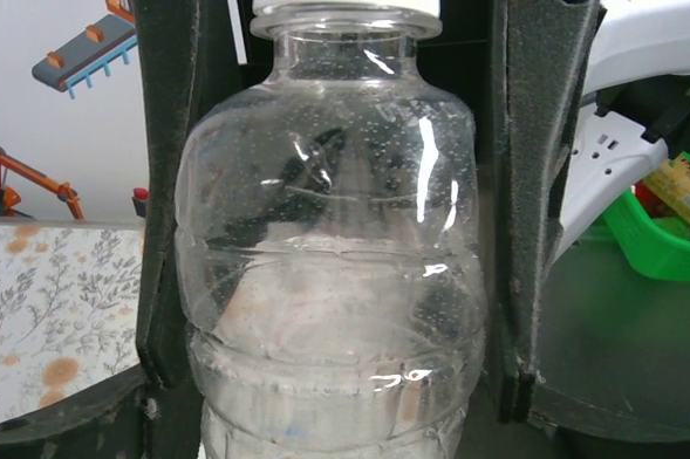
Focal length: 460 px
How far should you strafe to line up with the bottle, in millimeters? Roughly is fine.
2mm to the right.
